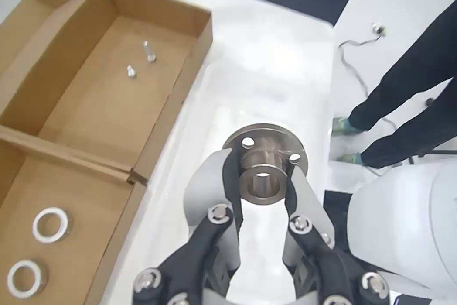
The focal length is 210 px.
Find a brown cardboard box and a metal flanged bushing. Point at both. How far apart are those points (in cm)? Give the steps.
Brown cardboard box: pixel (77, 136), depth: about 33.1 cm
Metal flanged bushing: pixel (265, 149), depth: about 11.9 cm
Difference across the image: about 30.9 cm
Depth difference = 33.1 - 11.9 = 21.2 cm
Distance = sqrt(difference across the image^2 + depth difference^2) = sqrt(30.9^2 + 21.2^2) = 37.5 cm
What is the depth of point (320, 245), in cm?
8.1
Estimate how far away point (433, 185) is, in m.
0.284
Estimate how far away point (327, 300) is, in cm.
6.0
